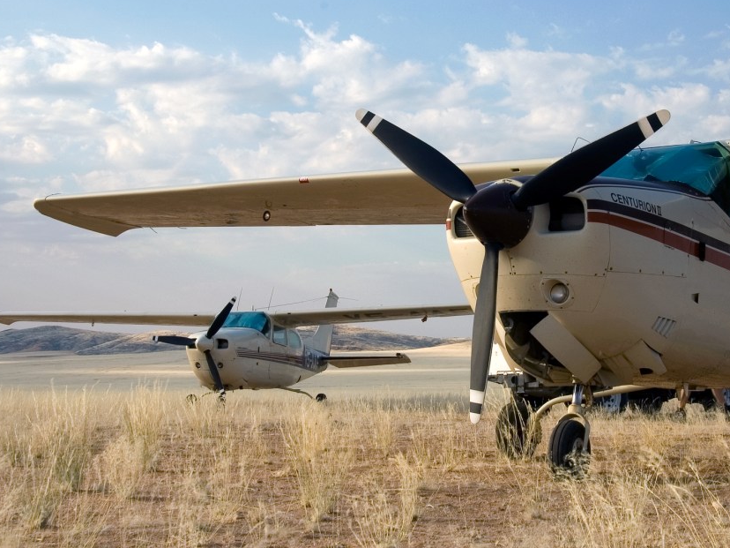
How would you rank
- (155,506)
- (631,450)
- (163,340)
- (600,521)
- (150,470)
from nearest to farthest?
(600,521), (155,506), (150,470), (631,450), (163,340)

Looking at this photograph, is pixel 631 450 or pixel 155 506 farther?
pixel 631 450

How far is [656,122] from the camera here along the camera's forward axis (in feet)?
17.2

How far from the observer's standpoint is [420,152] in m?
6.04

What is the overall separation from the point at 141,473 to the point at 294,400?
13924mm

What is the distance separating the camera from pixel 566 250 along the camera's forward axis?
17.1ft

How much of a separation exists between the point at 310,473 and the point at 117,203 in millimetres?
4915

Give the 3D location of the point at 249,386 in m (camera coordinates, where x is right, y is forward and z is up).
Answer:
(-2.69, 18.81, -2.64)

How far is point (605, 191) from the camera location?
530 cm

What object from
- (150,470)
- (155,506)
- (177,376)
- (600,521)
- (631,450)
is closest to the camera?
(600,521)

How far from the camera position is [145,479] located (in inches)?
266

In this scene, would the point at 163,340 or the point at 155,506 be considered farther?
the point at 163,340

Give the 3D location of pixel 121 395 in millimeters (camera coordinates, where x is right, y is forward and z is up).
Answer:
(-5734, 18905, -2862)

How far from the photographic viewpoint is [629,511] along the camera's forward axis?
425cm

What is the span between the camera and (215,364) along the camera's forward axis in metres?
18.0

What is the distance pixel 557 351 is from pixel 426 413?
8.98m

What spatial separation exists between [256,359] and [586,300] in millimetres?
14050

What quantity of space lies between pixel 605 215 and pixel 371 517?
2419 millimetres

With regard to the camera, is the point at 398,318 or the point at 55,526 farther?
the point at 398,318

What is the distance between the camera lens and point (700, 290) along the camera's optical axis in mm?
5833

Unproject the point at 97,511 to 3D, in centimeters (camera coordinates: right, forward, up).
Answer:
(-178, 533, -158)

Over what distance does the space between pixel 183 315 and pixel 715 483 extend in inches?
627

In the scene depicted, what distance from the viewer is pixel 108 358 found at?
239ft
